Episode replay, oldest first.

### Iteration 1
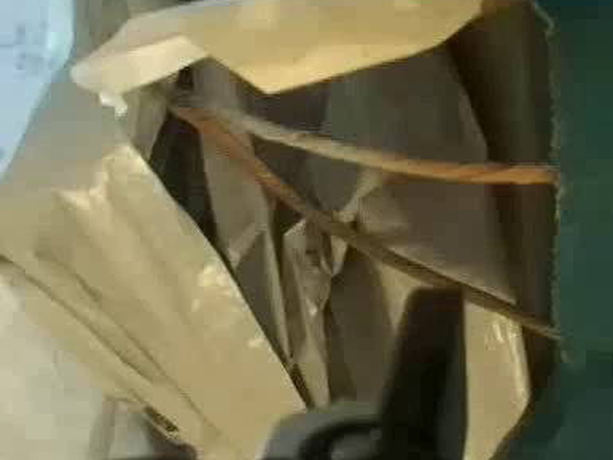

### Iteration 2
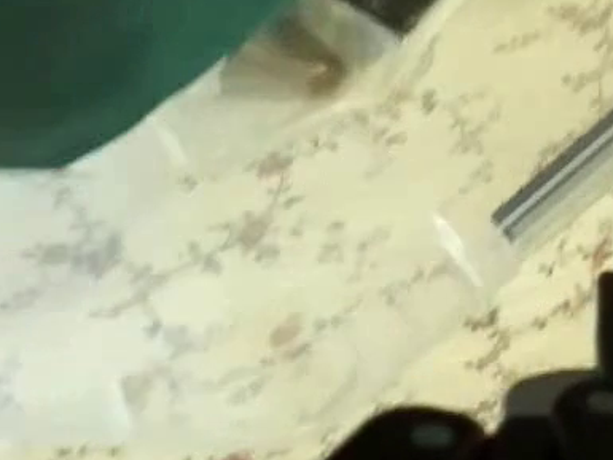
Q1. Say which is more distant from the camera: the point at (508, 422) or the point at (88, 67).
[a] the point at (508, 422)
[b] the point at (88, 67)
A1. [b]

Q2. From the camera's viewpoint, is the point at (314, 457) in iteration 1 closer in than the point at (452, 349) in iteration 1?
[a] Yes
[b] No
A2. [a]

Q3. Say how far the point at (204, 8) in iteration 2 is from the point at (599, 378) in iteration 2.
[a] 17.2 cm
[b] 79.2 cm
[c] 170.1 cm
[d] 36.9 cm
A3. [a]

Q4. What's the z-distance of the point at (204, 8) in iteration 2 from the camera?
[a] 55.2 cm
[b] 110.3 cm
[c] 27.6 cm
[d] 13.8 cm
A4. [c]

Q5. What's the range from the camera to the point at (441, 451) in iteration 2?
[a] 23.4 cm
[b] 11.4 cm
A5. [b]

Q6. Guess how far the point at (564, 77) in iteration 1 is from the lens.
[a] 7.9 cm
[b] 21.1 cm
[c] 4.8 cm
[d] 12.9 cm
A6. [b]

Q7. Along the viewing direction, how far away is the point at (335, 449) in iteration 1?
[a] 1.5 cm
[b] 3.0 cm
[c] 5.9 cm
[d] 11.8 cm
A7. [d]

